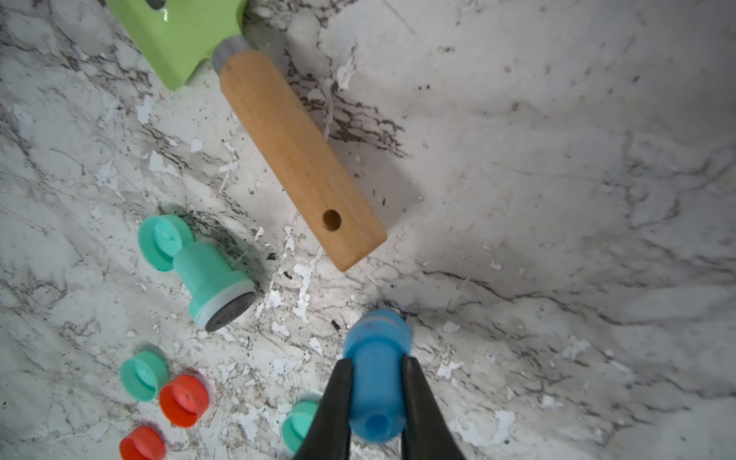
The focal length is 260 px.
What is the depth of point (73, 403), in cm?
17.6
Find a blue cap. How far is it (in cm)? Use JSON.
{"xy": [379, 337], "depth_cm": 9.3}
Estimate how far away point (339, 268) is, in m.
0.090
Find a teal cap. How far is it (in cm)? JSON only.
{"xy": [144, 369], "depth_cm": 15.5}
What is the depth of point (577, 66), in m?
0.088
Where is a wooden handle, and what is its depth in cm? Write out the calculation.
Location: (333, 206)
Endpoints: (234, 55), (365, 255)
Apparent span = √((365 - 234)² + (255 - 55)²) = 239 px
True span ≈ 7.9 cm
Distance = focal length · true span / apparent span = 260 · 7.9 / 239 = 8.6 cm
